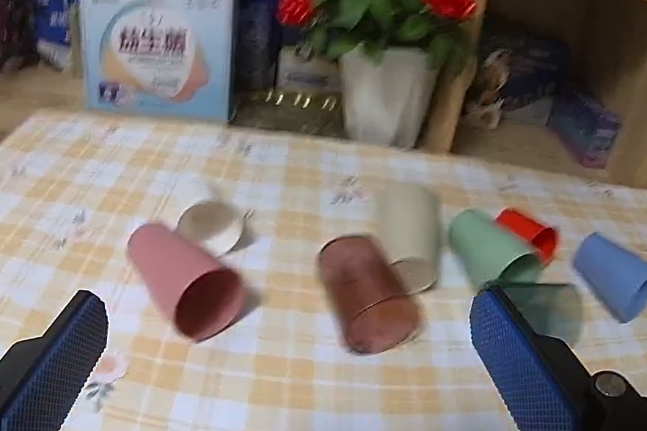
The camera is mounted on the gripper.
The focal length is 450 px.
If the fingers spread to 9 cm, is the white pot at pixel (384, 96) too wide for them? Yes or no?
yes
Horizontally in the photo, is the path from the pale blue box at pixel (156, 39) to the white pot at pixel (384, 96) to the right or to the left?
right
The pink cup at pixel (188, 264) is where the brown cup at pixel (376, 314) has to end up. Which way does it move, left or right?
left
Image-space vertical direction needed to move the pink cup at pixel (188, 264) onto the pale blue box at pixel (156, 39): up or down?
up
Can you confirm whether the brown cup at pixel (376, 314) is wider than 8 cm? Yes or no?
no
